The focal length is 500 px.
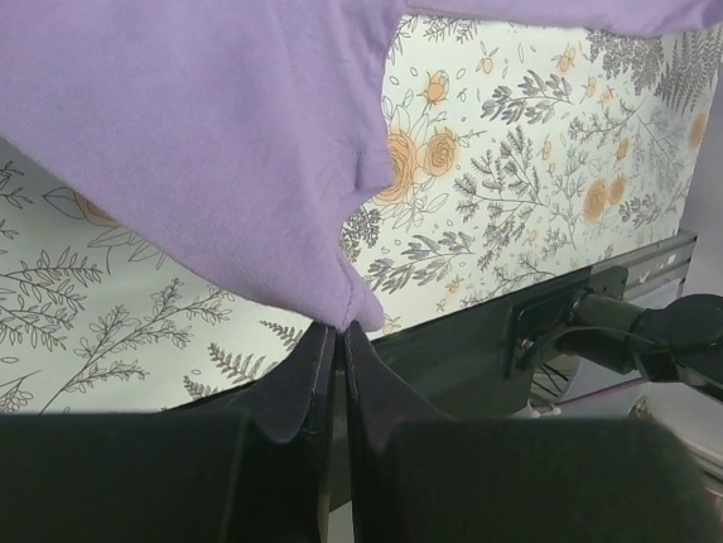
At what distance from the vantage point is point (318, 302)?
0.152 meters

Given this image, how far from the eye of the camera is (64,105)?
16.0 cm

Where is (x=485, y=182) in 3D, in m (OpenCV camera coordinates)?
(0.085, -0.061, 0.344)

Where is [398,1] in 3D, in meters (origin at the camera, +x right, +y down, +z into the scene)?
(0.018, -0.135, 0.247)

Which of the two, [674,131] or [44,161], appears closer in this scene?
[44,161]

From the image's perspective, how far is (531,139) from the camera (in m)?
0.365

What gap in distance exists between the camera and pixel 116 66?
170mm

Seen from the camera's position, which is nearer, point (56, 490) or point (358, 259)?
point (56, 490)

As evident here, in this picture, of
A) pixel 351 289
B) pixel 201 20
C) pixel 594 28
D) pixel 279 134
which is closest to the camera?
pixel 351 289

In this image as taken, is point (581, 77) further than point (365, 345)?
Yes

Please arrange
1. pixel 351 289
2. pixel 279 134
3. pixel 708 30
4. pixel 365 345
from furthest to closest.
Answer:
pixel 708 30 > pixel 279 134 > pixel 351 289 > pixel 365 345

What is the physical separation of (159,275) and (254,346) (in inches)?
2.62

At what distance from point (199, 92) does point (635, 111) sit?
416mm

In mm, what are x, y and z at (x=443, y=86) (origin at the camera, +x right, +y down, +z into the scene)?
(48, -109, 293)

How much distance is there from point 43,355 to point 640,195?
21.13 inches

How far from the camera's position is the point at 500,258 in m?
0.383

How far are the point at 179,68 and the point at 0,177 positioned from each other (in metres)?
0.075

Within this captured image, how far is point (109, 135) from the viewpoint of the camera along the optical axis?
17.1 centimetres

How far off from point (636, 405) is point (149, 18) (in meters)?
0.763

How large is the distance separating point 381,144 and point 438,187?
6.2cm

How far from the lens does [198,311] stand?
23.2 cm

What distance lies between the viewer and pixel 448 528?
0.034m

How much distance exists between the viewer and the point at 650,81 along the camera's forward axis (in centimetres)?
45.8
